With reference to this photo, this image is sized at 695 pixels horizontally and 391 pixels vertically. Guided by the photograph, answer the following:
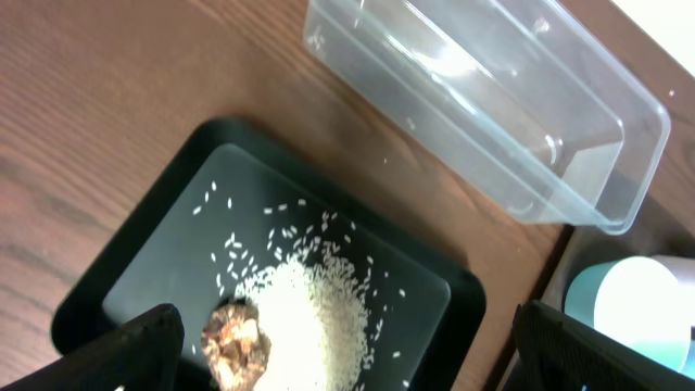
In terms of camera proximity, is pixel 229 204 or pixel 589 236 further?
pixel 589 236

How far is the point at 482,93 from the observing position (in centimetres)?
37.0

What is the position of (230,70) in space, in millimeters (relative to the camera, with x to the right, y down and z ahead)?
(-103, -109, 304)

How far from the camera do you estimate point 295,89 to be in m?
0.317

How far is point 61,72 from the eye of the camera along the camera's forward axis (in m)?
0.268

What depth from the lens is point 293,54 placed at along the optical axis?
32.1 centimetres

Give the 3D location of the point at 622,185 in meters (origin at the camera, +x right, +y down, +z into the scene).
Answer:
(0.231, -0.009, 0.295)

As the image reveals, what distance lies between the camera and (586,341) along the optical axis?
2.74 inches

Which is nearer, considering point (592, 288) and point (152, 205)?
point (152, 205)

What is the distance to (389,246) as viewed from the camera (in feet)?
1.040

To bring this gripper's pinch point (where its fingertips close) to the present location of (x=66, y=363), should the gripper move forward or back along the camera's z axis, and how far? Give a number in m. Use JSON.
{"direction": "back", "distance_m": 0.033}

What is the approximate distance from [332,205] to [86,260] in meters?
0.189

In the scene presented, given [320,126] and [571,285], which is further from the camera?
[571,285]

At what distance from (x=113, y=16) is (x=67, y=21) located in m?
0.032

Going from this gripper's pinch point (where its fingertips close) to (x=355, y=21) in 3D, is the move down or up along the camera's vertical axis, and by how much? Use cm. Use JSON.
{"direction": "up", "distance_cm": 15.4}

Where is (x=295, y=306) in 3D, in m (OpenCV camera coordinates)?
(-0.044, 0.090, 0.289)

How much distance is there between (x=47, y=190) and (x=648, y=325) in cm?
54.8

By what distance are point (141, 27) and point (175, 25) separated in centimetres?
2.6

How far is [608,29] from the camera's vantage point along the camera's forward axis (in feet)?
1.448

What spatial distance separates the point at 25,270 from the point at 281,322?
184 millimetres

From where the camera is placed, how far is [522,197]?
1.021 feet

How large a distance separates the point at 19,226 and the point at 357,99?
28.0 centimetres

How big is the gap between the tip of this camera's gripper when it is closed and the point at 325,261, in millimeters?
207

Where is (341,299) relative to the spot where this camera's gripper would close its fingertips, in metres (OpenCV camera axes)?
(-0.006, 0.054, 0.205)

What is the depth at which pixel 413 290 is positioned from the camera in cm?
31.9

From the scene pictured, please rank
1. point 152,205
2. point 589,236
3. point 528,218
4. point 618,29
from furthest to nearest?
point 618,29 > point 589,236 > point 528,218 > point 152,205

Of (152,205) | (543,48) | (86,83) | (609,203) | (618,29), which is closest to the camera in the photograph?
(152,205)
